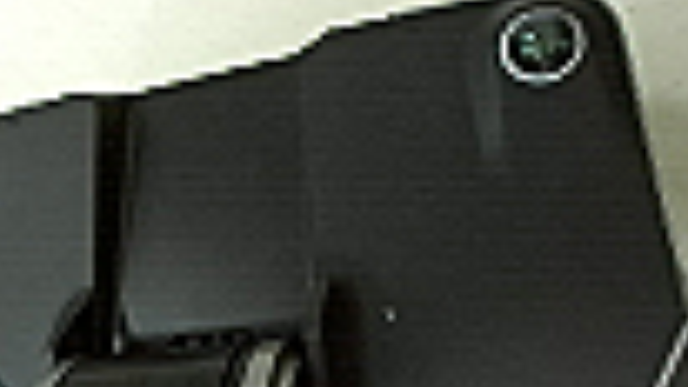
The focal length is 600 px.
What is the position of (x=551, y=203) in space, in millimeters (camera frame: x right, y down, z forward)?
(138, 7, 413)

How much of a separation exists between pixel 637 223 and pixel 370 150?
0.600 feet

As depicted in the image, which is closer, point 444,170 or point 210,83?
point 444,170

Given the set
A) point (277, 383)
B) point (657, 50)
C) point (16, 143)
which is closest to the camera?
point (277, 383)

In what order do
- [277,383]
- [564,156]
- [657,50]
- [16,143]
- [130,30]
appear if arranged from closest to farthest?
[277,383] < [564,156] < [16,143] < [657,50] < [130,30]

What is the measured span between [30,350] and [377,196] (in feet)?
1.022

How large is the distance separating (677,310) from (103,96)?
479 mm

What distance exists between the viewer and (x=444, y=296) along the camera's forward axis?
1.353ft

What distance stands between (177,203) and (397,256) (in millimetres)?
210

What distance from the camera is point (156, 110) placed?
0.560 m

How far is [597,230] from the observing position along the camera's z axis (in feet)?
1.326

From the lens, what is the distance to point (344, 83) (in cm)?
46.6

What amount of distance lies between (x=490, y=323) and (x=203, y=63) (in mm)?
567

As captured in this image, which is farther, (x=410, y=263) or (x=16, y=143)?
(x=16, y=143)

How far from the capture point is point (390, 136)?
447 millimetres

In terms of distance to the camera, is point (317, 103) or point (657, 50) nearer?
point (317, 103)

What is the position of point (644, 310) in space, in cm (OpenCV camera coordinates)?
(18.8, 7.4, 38.8)

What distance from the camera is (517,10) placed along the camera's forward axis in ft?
1.448

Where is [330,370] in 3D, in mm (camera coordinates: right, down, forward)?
(-9, 122, 410)

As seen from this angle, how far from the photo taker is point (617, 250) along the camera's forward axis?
0.399 meters

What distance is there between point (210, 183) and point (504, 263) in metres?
0.254

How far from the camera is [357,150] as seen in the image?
17.71 inches

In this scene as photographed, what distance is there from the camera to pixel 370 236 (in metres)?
0.431
